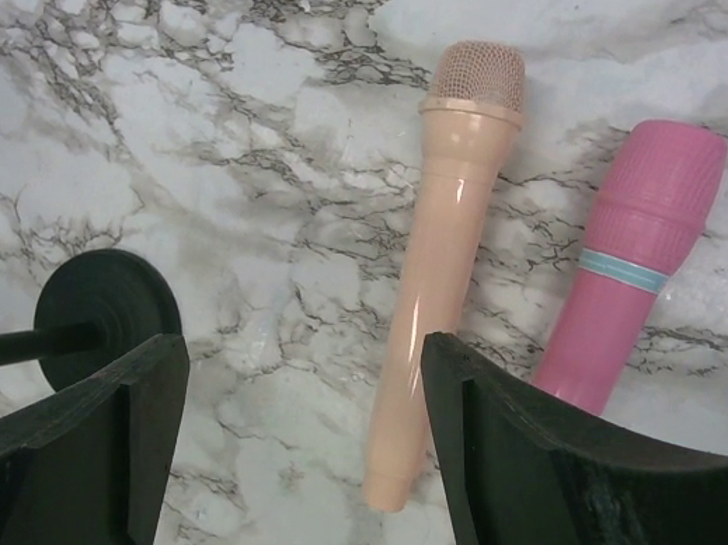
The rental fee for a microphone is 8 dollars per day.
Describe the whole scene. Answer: Two microphones, one peach and one pink with a light blue band, lie on a white surface with grey marble veining. A dark round object with a rod-like part is at the left. Dark gripper fingers reach in from the bottom of the view.
From the wrist camera view, how far is the pink microphone at (x=638, y=271) from the fingertips, in millimetres? Answer: 159 mm
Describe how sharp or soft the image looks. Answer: Slightly soft, but objects are clear
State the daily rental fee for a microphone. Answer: The daily rental fee is 8 dollars.
How far in front of the end effector tip, along its axis, is the peach microphone at (x=442, y=257), in millimetres? Answer: 88 mm
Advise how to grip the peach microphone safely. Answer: Grip it gently around the middle of its smooth handle and avoid pressing on the mesh head.
